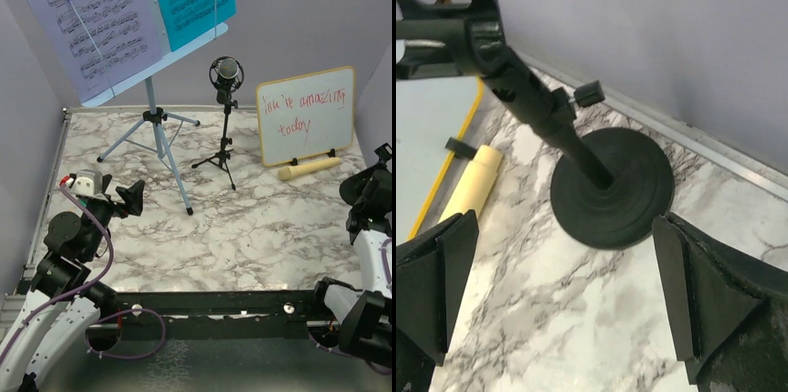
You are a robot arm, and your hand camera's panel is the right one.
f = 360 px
> Say whether the arm needs to shift left or right to align with the black round-base pole located at column 612, row 186.
(a) left (b) right
b
> What distance is the black round-base pole located at column 612, row 186 from the camera at?
(a) 17.3 in (b) 8.6 in (c) 12.2 in
c
